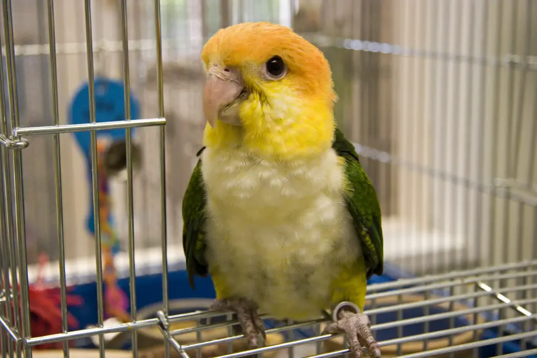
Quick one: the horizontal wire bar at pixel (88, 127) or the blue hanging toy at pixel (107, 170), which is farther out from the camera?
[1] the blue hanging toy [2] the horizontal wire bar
1

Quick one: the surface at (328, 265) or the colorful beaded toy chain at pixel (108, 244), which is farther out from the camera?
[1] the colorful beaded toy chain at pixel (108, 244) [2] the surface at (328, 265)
1

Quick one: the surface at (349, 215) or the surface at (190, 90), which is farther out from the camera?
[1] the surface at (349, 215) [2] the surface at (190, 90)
2

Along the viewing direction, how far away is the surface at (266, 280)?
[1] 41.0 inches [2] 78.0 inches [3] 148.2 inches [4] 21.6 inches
4

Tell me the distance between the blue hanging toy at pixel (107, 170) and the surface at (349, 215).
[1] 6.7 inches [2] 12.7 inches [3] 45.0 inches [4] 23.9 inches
2

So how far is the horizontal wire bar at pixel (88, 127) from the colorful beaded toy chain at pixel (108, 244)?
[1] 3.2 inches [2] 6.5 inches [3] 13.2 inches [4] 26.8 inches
3

